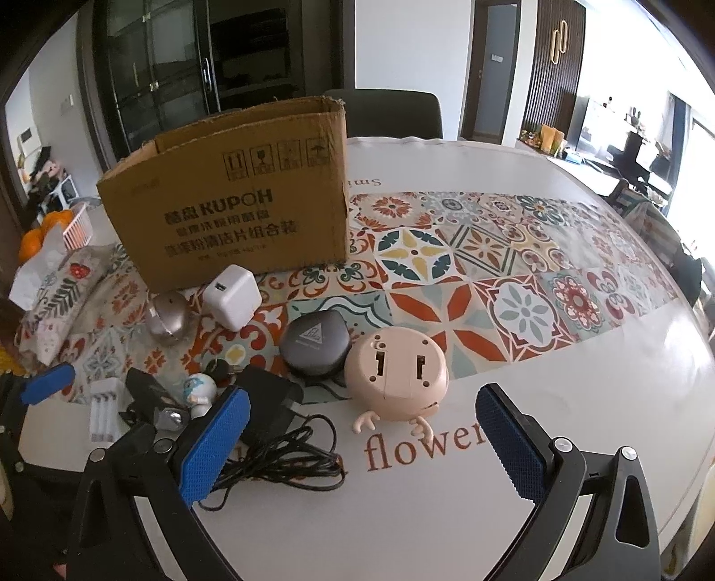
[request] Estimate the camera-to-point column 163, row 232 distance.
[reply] 199 mm
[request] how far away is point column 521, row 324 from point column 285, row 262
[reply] 239 mm
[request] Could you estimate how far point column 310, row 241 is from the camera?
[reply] 249 mm
